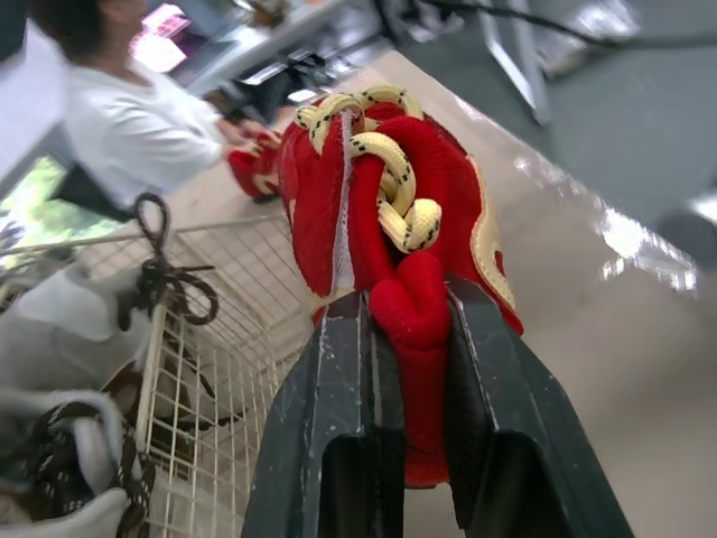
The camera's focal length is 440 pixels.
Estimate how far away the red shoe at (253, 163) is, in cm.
51.1
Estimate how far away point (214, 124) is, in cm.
102.2
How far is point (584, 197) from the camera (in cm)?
31.7
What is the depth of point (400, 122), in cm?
10.5
